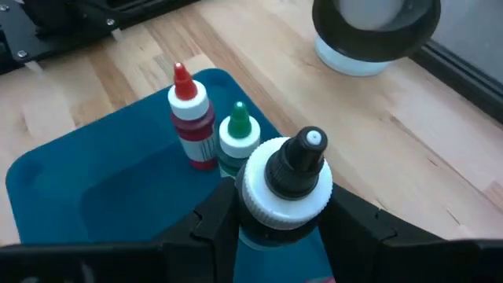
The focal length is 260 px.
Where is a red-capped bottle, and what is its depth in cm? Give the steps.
Pixel: (192, 112)
Opposite edges: (172, 119), (214, 113)
Span in pixels = √((214 − 172)² + (119 − 113)²) = 42 px
Actual span ≈ 3.1 cm
Distance = focal length × actual span / span in pixels = 260 × 3.1 / 42 = 19.2 cm
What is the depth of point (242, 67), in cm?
32.7
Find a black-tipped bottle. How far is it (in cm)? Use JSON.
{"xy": [284, 181], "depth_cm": 7.5}
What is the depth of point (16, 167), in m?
0.184
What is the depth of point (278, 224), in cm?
7.9
